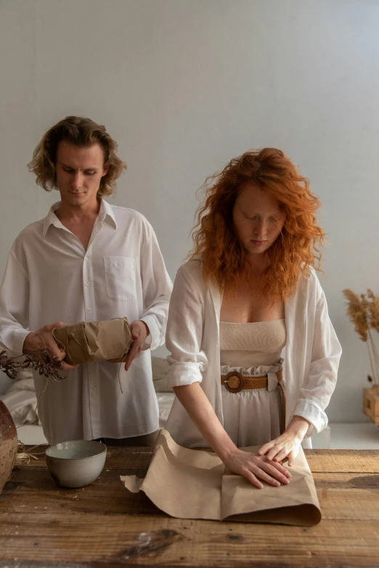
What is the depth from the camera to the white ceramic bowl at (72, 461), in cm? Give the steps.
Edge pixels: (45, 458), (106, 458)
Actual size across the line of sight ≈ 14.8 cm
Apparent size = 106 - 45 = 61 px
Focal length ≈ 590 px
Distance = focal length * actual size / apparent size = 590 * 14.8 / 61 = 143.1 cm
